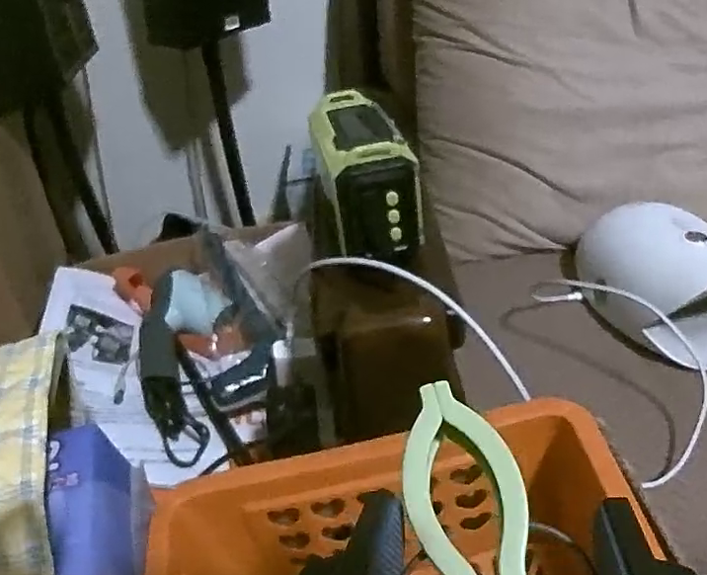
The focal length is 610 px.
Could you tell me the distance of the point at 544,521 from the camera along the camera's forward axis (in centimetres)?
31.1

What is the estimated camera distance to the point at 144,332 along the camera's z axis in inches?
25.52

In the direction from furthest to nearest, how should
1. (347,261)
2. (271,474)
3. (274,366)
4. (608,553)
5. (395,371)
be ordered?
1. (274,366)
2. (347,261)
3. (395,371)
4. (271,474)
5. (608,553)

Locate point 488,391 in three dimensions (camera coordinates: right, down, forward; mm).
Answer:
(118, 92, 521)

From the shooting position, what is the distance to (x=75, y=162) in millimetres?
826

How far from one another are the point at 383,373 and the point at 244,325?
0.294 meters

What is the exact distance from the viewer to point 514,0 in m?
0.676

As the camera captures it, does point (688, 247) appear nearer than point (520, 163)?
Yes

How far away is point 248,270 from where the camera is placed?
689 millimetres

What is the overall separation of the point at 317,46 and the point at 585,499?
0.901 metres

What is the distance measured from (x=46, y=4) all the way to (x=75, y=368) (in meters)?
0.444

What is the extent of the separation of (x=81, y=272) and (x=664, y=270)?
66.8 cm

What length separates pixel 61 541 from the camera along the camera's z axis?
26.4cm

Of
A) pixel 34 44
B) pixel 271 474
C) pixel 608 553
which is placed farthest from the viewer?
pixel 34 44

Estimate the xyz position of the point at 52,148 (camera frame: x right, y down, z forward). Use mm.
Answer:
(-527, -242, 940)

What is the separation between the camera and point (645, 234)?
547mm

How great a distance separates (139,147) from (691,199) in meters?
0.898

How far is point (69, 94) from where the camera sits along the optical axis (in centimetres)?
93.6

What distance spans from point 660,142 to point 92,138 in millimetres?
917

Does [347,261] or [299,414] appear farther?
[299,414]

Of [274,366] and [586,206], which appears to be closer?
[274,366]

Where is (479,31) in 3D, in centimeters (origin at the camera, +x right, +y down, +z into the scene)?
(13.7, -31.2, 67.9)

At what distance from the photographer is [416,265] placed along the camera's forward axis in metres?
0.422
